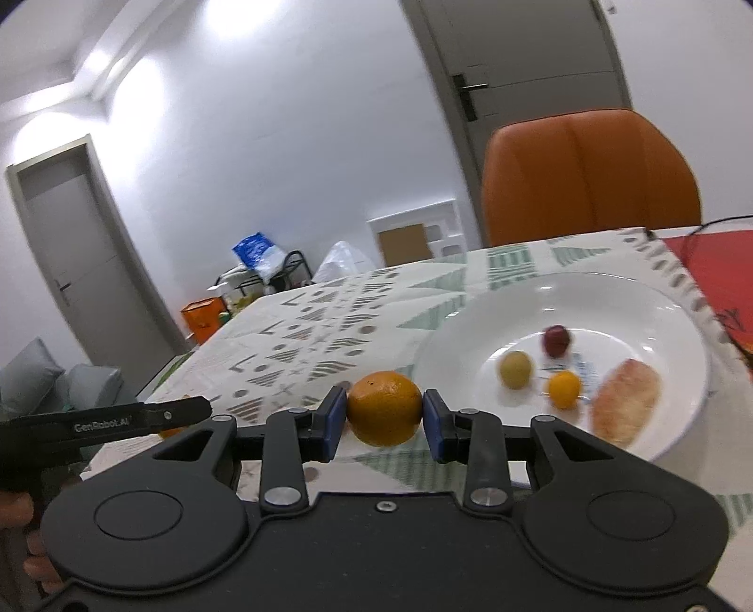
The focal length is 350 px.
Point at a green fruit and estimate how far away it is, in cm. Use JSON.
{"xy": [516, 368], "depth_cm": 23.2}
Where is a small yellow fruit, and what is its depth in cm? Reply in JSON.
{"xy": [564, 387], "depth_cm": 19.7}
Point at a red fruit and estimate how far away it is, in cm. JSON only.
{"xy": [556, 341], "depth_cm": 24.1}
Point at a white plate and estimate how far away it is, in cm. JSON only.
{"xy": [452, 330], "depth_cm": 28.1}
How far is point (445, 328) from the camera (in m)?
0.281
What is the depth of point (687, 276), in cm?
23.5
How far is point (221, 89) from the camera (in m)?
1.592
